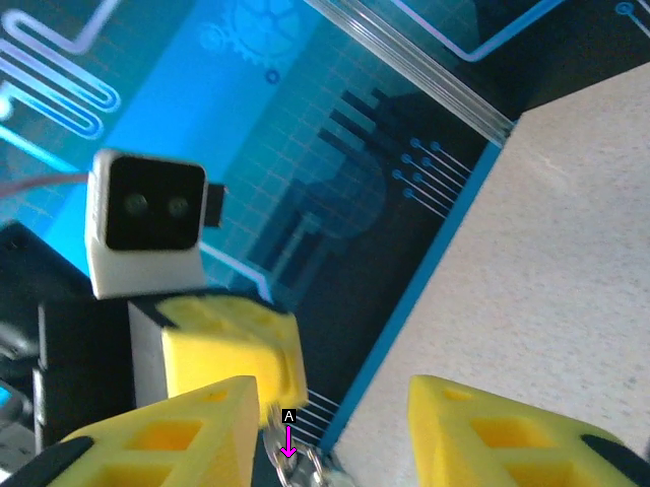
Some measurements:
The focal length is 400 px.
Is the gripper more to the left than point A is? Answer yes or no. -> no
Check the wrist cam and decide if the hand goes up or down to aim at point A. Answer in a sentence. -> The gripper should go down.
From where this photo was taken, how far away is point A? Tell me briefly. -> Looks like 12.6 cm.
